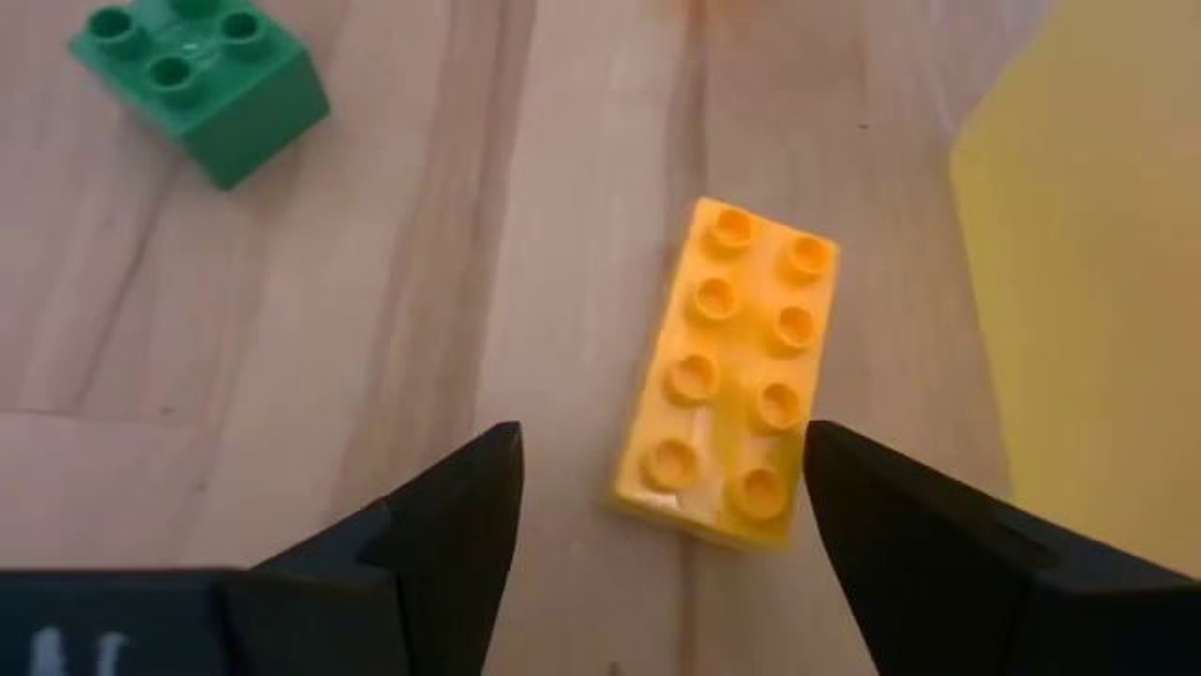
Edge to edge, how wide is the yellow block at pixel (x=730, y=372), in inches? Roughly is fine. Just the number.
1
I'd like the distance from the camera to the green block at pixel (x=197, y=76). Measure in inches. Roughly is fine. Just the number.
4
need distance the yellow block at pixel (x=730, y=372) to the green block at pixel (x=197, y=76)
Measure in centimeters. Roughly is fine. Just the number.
11
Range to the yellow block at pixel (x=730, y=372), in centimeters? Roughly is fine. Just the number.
11
